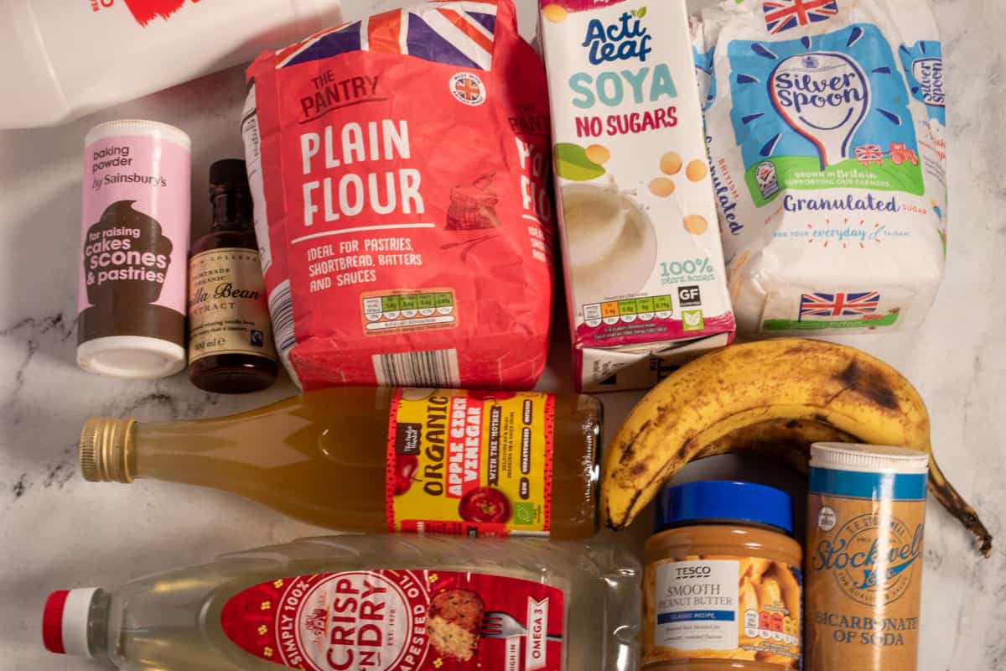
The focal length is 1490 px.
Q: What gripper opening do I need for the white plastic container located at <135, 250>?
A: 2.2 inches.
Q: What is the longest measurement of the red bottle cap located at <67, 621>?
A: 1.2 inches.
Q: what is distance between the ripe banana located at <766, 419> and the blue lid on tub located at <724, 504>
A: 2.1 inches.
Q: What gripper opening do I need for the brown glass bottle located at <228, 293>?
A: 1.5 inches.
Q: distance the brown glass bottle located at <228, 293> and the red bottle cap located at <67, 621>
A: 7.1 inches.
